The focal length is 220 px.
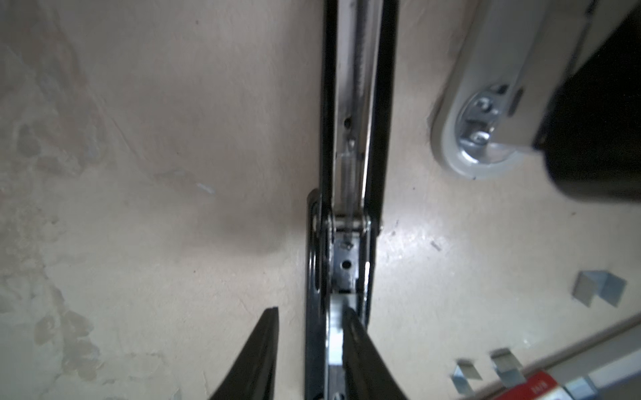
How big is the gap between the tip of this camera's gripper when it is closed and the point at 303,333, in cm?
4.7

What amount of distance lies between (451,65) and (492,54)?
0.014m

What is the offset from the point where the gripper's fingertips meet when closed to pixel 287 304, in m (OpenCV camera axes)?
(-0.011, 0.009, 0.034)

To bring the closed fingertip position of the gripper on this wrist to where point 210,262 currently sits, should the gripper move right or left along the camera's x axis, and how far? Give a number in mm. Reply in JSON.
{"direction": "left", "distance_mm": 52}

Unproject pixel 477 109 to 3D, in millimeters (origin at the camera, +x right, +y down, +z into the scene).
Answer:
(67, -31, 88)

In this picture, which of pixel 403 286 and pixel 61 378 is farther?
pixel 61 378

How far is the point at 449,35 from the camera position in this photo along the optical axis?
0.287 ft

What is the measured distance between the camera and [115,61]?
97 mm

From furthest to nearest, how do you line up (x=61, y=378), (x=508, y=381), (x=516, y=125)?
(x=61, y=378)
(x=508, y=381)
(x=516, y=125)

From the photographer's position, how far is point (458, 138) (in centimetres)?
9.1

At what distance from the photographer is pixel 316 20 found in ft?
0.287

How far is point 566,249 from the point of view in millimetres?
109

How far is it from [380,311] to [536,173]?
0.318 ft

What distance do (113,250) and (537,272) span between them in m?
0.226

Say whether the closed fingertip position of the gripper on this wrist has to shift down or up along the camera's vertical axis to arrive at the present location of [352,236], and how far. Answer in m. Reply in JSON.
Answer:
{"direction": "up", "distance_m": 0.035}

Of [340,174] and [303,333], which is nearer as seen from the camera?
[340,174]

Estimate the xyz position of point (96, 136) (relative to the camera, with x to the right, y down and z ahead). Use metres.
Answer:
(-0.101, -0.025, 0.107)

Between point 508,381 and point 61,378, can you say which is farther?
point 61,378

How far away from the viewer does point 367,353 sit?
0.067m

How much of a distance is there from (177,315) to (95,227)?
0.212 ft

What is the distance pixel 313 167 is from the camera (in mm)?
104

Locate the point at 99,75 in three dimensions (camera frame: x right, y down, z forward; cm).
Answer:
(-9.2, -4.9, 9.9)

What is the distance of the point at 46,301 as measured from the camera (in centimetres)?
13.9

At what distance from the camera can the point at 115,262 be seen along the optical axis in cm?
12.7

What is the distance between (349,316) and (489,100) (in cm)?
9.5

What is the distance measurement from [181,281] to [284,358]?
0.077 m

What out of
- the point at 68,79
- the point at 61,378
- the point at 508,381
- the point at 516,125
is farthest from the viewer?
the point at 61,378
